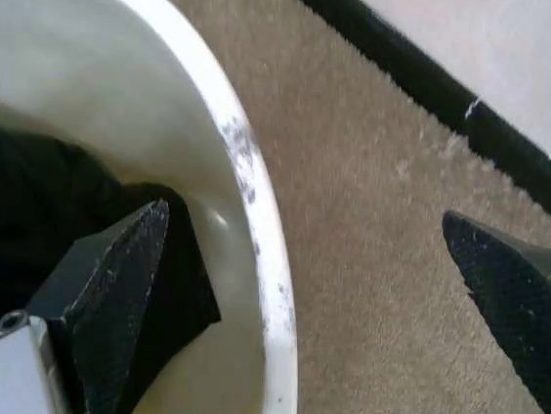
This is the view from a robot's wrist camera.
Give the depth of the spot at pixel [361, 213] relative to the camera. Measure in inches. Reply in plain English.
The spot at pixel [361, 213] is at a depth of 14.6 in.
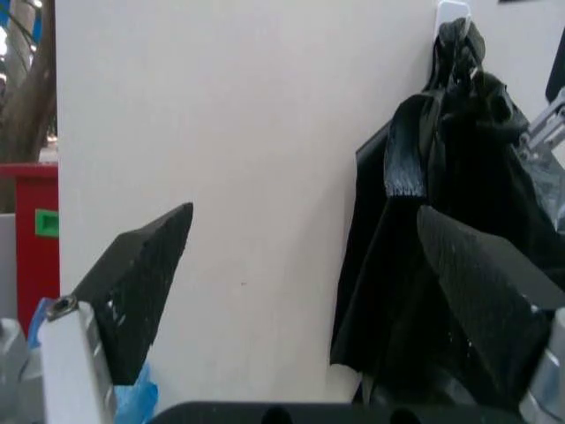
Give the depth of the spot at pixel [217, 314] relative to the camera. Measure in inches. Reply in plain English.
The spot at pixel [217, 314] is at a depth of 19.8 in.
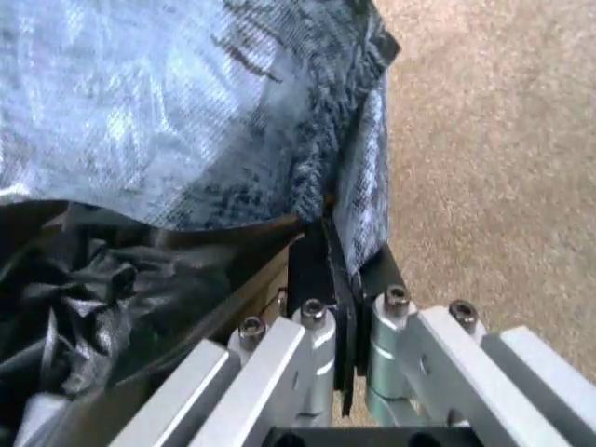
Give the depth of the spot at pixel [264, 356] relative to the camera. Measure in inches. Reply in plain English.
The spot at pixel [264, 356] is at a depth of 2.8 in.
